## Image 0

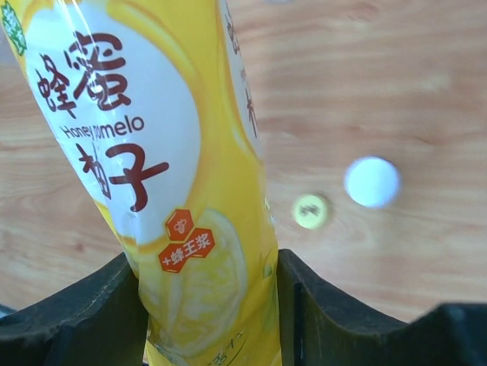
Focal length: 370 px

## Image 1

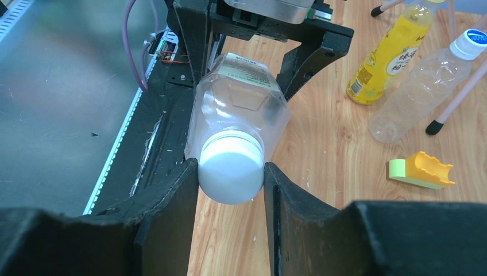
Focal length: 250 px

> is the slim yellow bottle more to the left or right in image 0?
left
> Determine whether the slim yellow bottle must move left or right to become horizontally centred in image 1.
left
